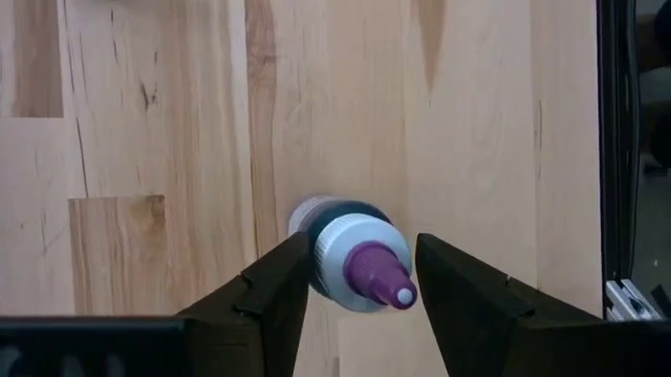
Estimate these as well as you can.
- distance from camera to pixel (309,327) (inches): 7.3
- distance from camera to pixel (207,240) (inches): 6.9
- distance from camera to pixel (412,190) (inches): 7.8
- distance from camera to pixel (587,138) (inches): 8.7
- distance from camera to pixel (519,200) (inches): 8.3
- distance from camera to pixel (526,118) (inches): 8.4
